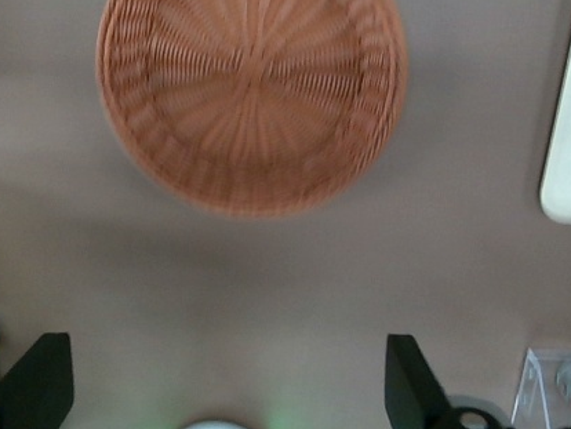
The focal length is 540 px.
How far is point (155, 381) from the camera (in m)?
0.72
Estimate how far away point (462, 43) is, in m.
0.53
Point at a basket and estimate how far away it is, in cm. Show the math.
Position in the image: (251, 60)
Opposite edges: (97, 62), (406, 62)
Size in pixels = 406 - 97 = 309 px
True size ≈ 28.7 cm
Distance = focal length · true size / size in pixels = 540 · 28.7 / 309 = 50.2 cm
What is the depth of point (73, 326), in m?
0.69
